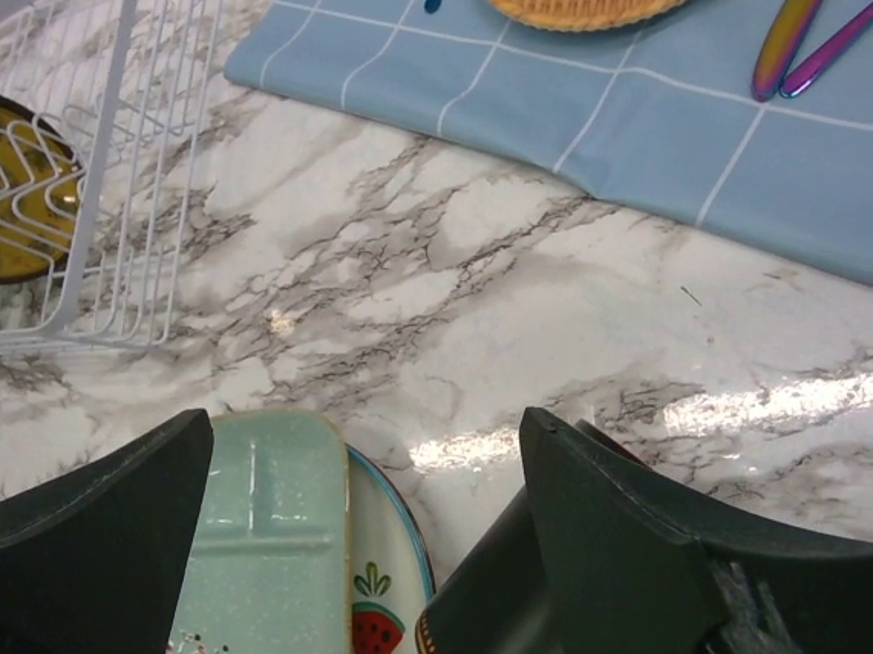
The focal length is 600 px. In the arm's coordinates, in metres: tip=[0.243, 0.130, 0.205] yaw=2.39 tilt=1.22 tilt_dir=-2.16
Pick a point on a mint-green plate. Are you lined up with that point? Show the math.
Mint-green plate: at (258, 642)
Going straight down, the gripper lands at: (529, 484)
Gap right in the image ≈ -0.146 m
Gap up in the image ≈ -0.079 m
Image right, in the arm's axes = (cos(yaw), sin(yaw)) = (cos(2.39), sin(2.39)) = (-0.731, 0.683)
Image up, in the arm's axes = (-sin(yaw), cos(yaw)) = (-0.683, -0.731)
Move = gap right × image right + gap up × image up = -0.146 × (-0.731, 0.683) + (-0.079) × (-0.683, -0.731) = (0.161, -0.042) m
New position = tip + move = (0.243, 0.130) + (0.161, -0.042) = (0.404, 0.088) m
Length of the move = √(0.161² + (-0.042)²) = 0.166 m
Lined up (within 0.02 m)? 0.166 ≥ 0.02, so no
